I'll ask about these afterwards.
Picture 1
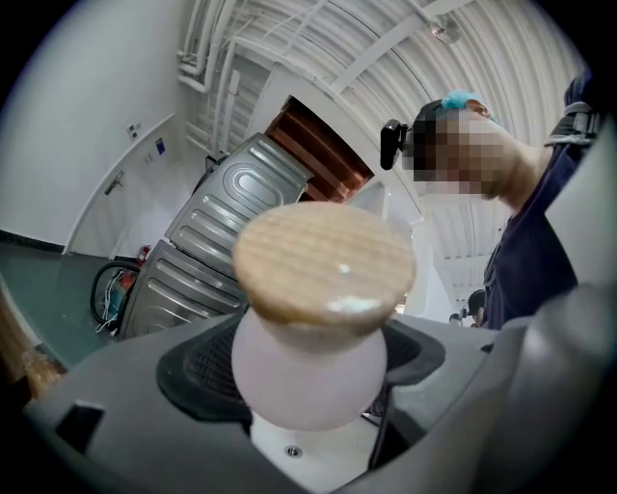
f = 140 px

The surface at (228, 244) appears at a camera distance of 639 millimetres.
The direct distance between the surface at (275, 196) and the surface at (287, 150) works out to 984 millimetres.
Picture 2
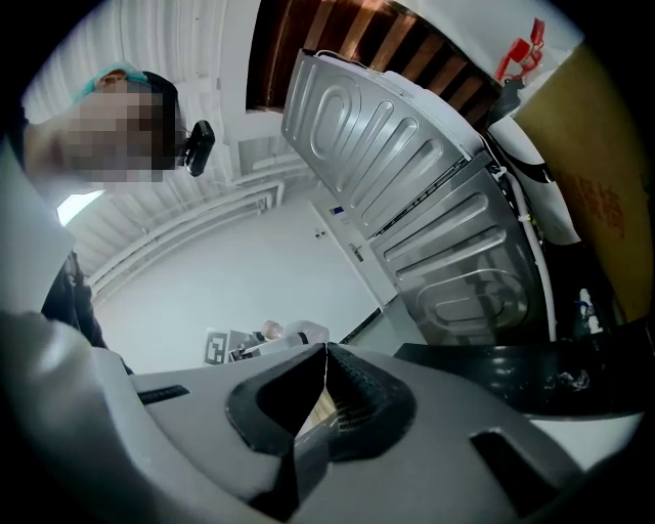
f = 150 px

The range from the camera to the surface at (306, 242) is 2169 millimetres.
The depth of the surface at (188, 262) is 1559 millimetres.
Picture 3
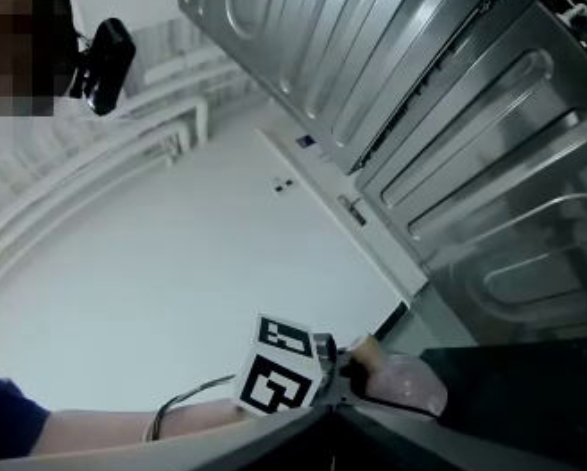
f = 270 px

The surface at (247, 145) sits 2353 millimetres from the camera.
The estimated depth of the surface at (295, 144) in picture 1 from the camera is 1447 millimetres.
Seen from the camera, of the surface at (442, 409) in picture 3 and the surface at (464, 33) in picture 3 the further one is the surface at (464, 33) in picture 3.
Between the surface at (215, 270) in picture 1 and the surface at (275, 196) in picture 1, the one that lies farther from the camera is the surface at (275, 196) in picture 1.
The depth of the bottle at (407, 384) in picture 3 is 214 millimetres.
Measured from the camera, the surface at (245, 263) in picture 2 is 1798 millimetres away.
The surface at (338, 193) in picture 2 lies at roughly 653 millimetres from the camera.
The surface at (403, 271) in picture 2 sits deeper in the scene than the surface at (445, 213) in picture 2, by 215 millimetres.
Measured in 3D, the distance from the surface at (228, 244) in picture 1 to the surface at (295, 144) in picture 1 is 1406 millimetres.
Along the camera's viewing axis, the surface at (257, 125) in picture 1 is 1352 millimetres out.
